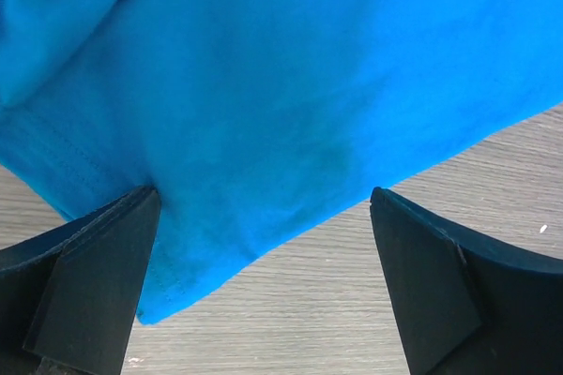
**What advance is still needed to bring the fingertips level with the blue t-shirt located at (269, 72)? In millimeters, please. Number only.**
33

